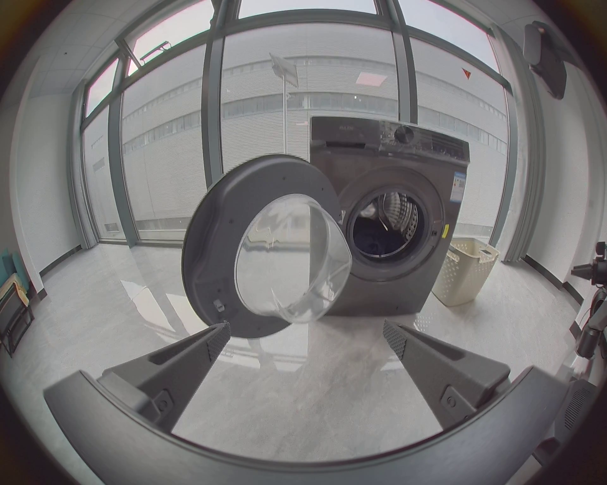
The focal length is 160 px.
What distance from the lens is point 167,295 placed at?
841mm

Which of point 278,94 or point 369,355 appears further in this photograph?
point 278,94

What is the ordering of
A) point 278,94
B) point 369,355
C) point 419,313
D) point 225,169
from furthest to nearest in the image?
point 225,169 > point 278,94 > point 419,313 > point 369,355

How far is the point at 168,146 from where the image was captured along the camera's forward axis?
110.9 cm

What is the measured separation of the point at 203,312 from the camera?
244 millimetres

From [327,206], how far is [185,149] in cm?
148.8

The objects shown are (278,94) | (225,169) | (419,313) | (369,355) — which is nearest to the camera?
(369,355)

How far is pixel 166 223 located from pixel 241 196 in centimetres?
185.1

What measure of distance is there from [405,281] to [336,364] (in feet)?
1.46

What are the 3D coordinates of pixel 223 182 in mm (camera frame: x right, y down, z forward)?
(-123, -91, 229)

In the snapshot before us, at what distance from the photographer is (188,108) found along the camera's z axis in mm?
966

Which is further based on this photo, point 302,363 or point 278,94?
point 278,94

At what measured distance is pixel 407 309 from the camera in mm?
695

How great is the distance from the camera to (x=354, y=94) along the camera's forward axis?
3.026ft

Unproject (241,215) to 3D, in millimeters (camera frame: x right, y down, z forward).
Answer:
(-98, -42, 251)

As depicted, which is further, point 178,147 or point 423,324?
point 178,147

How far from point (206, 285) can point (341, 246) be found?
30.9 centimetres

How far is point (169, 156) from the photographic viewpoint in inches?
45.37

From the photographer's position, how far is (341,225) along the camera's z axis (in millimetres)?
548

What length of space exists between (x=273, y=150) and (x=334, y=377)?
4.611 feet

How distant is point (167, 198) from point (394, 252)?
1.96 metres

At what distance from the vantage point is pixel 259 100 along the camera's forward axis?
978mm

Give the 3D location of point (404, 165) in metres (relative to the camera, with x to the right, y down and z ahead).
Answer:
(0.324, -0.244, 0.444)
